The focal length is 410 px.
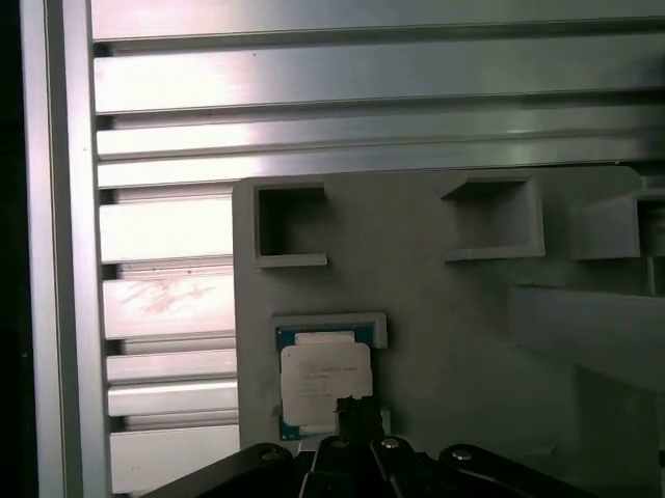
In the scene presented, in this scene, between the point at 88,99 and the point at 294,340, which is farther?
the point at 88,99

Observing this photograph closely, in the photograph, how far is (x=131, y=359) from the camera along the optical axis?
0.706 ft

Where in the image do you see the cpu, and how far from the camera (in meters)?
[323, 379], 0.195 meters

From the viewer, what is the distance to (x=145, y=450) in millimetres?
212

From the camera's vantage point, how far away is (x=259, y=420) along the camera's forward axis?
207mm

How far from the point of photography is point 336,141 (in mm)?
222

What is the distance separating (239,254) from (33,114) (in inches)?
5.28

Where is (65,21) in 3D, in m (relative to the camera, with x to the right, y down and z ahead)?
(-0.143, -0.125, 0.220)

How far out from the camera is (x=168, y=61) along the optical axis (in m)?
0.220

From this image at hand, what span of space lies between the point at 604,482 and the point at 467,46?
24.4cm

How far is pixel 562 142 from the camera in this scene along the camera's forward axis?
22.4cm

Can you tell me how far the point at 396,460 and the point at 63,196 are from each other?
8.27 inches

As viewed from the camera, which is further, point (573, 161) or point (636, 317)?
point (573, 161)

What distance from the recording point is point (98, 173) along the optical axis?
0.218m

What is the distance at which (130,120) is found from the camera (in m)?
0.221

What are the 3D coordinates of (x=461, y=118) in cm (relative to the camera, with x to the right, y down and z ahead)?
(7.2, -7.3, 22.4)

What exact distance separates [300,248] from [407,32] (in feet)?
0.435
